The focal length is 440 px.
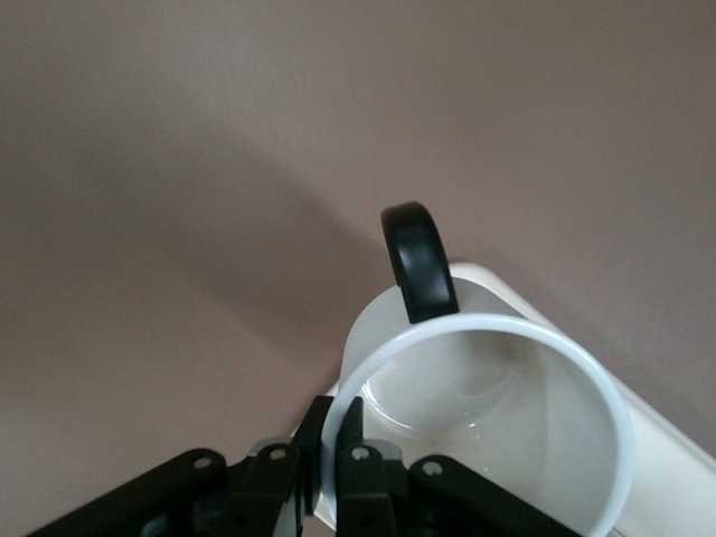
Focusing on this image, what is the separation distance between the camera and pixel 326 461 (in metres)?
0.131

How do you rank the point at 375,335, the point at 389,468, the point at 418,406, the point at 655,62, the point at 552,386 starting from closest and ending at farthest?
the point at 389,468
the point at 375,335
the point at 552,386
the point at 418,406
the point at 655,62

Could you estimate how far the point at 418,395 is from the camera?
0.200 meters

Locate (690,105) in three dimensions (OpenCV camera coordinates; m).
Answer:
(0.229, -0.116, 0.299)

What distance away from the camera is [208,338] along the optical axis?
32.9 cm

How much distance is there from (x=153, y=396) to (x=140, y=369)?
0.076 ft

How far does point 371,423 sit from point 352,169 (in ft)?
0.610

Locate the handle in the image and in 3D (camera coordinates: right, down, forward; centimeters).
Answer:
[418, 262], at (1.7, -0.3, 12.6)

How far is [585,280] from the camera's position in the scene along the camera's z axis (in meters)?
0.310

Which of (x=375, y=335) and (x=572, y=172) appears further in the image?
(x=572, y=172)

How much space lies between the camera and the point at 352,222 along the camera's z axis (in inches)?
12.48

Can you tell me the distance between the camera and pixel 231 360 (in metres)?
0.329

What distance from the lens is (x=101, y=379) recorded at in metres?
0.335

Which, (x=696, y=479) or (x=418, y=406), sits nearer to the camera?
(x=418, y=406)

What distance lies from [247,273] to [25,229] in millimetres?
178

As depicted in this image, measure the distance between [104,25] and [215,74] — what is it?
0.298 feet

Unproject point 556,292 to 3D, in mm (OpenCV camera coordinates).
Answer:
(141, 14, 312)

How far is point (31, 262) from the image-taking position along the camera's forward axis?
0.332 m
